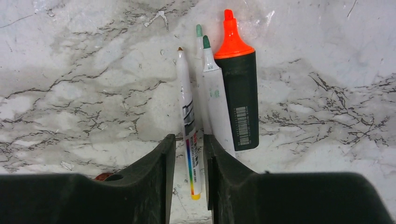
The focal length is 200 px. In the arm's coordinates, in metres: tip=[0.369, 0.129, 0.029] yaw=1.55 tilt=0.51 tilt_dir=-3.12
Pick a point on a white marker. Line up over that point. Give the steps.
White marker: pixel (185, 93)
Going straight down, the gripper lands at: (190, 136)
Gap right in the image ≈ -0.003 m
Gap up in the image ≈ 0.033 m
Image right, in the arm's axes = (cos(yaw), sin(yaw)) = (cos(1.55), sin(1.55)) = (0.021, 1.000)
Image up, in the arm's axes = (-sin(yaw), cos(yaw)) = (-1.000, 0.021)
Move = gap right × image right + gap up × image up = -0.003 × (0.021, 1.000) + 0.033 × (-1.000, 0.021) = (-0.033, -0.002) m
Target = tip + move = (0.369, 0.129) + (-0.033, -0.002) = (0.336, 0.127) m
Distance to move = √((-0.033)² + (-0.002)²) = 0.033 m
Lined up to begin with (within 0.02 m)? 0.033 ≥ 0.02, so no
